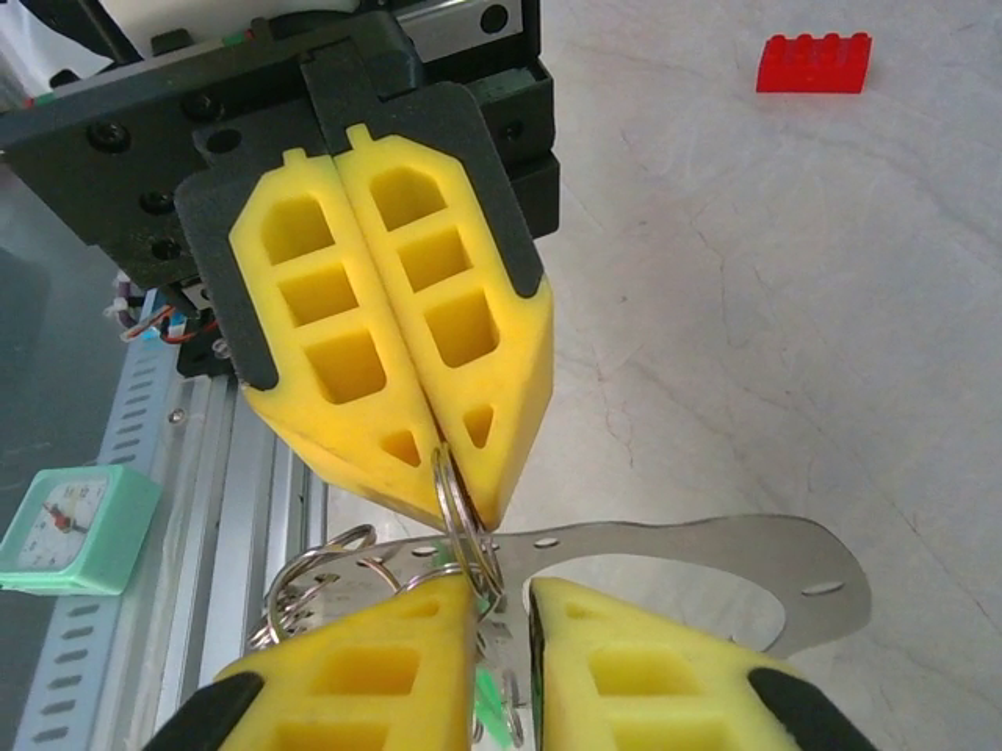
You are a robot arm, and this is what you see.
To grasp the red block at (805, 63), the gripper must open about 3.4 cm.
